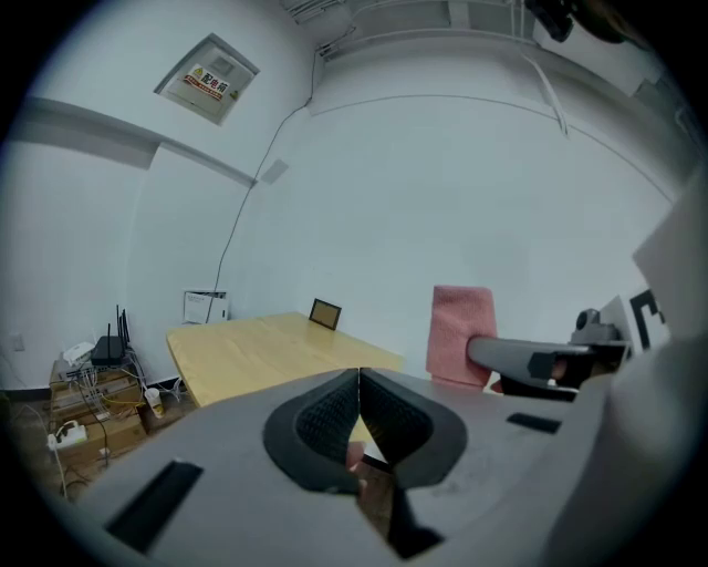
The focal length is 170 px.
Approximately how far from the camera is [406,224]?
25.49 inches

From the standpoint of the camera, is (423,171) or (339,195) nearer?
(423,171)

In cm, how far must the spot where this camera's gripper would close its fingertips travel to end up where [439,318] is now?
9.2

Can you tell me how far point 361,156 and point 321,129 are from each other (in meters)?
0.471

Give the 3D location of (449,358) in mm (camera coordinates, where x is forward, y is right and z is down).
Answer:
(140, 91, 73)

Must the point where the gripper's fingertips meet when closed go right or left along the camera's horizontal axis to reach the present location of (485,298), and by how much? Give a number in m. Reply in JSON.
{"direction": "right", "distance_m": 0.118}

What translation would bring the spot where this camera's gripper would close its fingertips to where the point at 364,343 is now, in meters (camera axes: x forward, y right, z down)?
(0.568, 0.031, 0.203)

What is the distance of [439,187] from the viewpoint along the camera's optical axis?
1.943 feet

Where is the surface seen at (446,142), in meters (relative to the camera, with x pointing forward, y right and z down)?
(0.574, 0.418, -0.646)

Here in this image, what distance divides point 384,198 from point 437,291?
25.51 inches

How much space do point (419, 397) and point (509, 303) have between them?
670 mm

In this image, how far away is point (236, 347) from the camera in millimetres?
400

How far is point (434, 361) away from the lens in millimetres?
150

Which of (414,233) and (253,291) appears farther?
(253,291)

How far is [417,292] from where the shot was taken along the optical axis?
0.624 metres

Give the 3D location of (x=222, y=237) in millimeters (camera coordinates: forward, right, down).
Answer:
(882, -843, -290)

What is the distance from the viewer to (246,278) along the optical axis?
1.042 metres

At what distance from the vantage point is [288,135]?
91.3 cm

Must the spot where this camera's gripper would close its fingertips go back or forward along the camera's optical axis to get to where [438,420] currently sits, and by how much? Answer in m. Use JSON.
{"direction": "back", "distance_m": 0.060}

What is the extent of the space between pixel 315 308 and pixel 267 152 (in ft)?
3.681

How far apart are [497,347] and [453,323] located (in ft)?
0.155

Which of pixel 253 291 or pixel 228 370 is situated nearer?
pixel 228 370

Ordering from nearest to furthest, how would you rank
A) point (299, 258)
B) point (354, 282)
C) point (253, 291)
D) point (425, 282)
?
1. point (425, 282)
2. point (354, 282)
3. point (299, 258)
4. point (253, 291)

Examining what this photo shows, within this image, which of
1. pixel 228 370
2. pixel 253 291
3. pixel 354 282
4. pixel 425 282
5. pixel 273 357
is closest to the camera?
pixel 228 370

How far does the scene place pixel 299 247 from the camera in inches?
33.98

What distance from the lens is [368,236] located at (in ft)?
2.336

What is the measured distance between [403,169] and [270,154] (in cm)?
91.4
